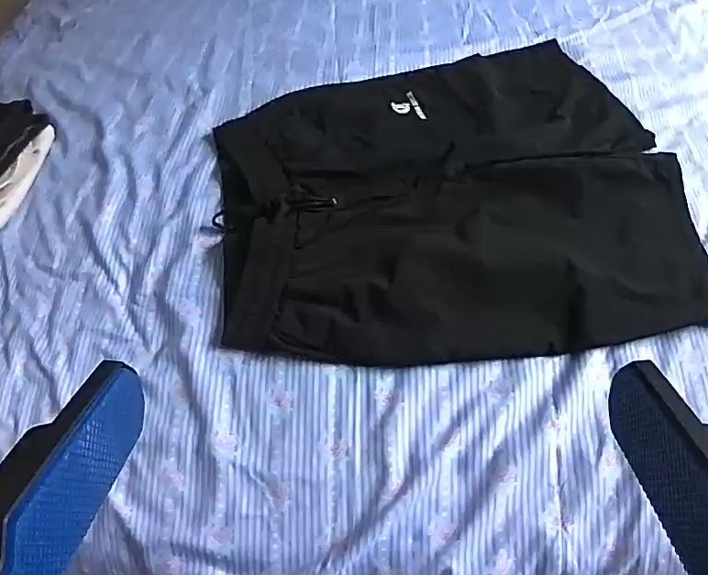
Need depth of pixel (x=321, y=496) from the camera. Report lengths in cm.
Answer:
About 48.7 centimetres
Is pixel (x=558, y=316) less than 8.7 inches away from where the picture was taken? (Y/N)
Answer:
N
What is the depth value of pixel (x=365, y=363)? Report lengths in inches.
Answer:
About 21.1 inches
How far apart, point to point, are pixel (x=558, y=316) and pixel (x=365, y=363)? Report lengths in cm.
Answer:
About 19.7 centimetres
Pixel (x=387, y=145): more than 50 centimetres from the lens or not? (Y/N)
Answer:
Y
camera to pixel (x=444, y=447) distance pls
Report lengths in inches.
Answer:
About 19.3 inches
